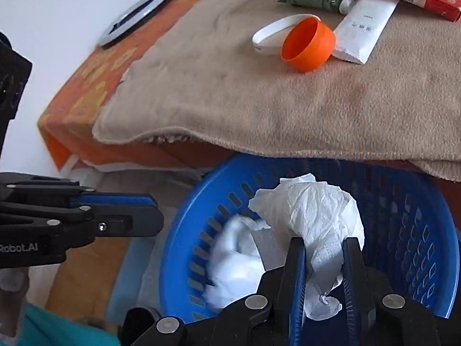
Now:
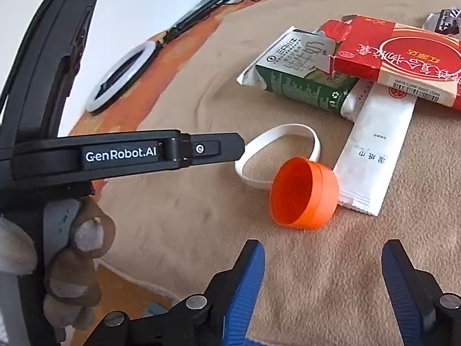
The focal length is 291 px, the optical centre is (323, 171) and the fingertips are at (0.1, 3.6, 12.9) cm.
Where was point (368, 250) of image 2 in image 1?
[356, 80]
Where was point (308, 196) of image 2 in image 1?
[312, 41]
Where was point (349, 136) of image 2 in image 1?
[345, 17]
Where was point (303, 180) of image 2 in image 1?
[308, 32]
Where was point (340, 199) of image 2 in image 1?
[335, 48]
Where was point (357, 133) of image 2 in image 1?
[351, 15]
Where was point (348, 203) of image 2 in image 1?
[342, 52]
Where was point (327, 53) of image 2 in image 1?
out of view
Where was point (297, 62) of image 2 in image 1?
out of view
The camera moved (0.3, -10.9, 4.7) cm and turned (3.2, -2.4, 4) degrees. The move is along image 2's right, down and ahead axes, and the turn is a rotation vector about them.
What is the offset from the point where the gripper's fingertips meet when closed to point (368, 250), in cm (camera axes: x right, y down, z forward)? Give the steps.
In image 1: (356, 80)
Lens distortion: small
Without the rotation = (356, 80) rotated by (-3.2, 2.4, -4) degrees = (362, 95)
Parallax in y = 95 - 250 = -155 px
Pixels from centre = 95 - 171 = -76 px
Depth = (focal length * move down - pixels from centre * move ahead) / parallax = (291 * (-10.9) - (-76) * 4.7) / (-155) = (-3171.9 - (-357.2)) / (-155) = -2814.7 / (-155) = 18.2 cm
Right of the camera ~ 2.9 cm
Down from the camera ~ 5.1 cm
From the fingertips = (right, down, depth) - fingertips = (2.9, 5.1, 18.2) - (0.1, 3.6, 12.9) = (2.8, 1.5, 5.3) cm
Between the fingers? no
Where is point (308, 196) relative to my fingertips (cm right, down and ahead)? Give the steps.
In image 1: (312, 41)
Lens distortion: too large to triangulate
Estimated depth ~ 17.9 cm
Right of the camera = (x - centre x) * depth / focal length = (308 - 323) * 17.9 / 291 = -0.9 cm
Down from the camera = (y - centre y) * depth / focal length = (196 - 171) * 17.9 / 291 = 1.5 cm
From the fingertips = (right, down, depth) - fingertips = (-0.9, 1.5, 17.9) - (0.1, 3.6, 12.9) = (-1.0, -2.1, 5.0) cm
Between the fingers? no
